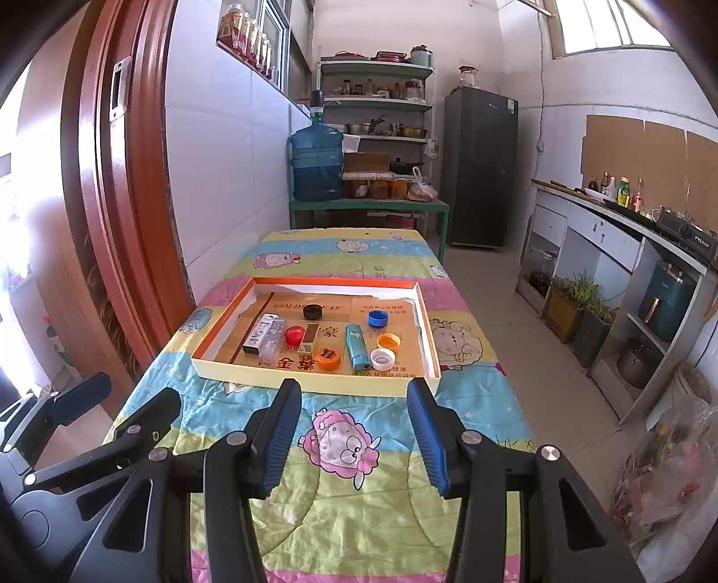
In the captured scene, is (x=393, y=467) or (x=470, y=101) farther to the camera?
(x=470, y=101)

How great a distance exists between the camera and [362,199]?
1.316m

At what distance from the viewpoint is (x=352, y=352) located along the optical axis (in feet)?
1.123

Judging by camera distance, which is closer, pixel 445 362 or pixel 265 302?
pixel 445 362

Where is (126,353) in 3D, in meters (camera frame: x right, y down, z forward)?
(-0.499, 0.087, 0.440)

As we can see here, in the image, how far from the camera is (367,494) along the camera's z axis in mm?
202

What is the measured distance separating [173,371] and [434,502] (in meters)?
0.352

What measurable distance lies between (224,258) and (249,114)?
463mm

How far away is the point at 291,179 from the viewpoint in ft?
4.088

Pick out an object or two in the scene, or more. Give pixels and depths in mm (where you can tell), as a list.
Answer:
- counter (628,233)
- fridge (483,166): 1910 mm
- red cap (294,334): 369 mm
- teal lighter (355,344): 354 mm
- blue cap (378,317): 419 mm
- shallow cardboard tray (314,385): 293 mm

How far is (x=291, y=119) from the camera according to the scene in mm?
1119

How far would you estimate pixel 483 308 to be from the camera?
56.94 inches

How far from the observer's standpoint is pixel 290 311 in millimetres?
441

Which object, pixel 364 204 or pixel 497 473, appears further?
pixel 364 204

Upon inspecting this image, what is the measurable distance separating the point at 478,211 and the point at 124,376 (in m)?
2.547

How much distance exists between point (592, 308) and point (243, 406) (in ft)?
4.730

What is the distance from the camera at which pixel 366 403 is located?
291 mm

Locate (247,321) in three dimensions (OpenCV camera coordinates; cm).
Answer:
(-17.2, 1.3, 41.3)
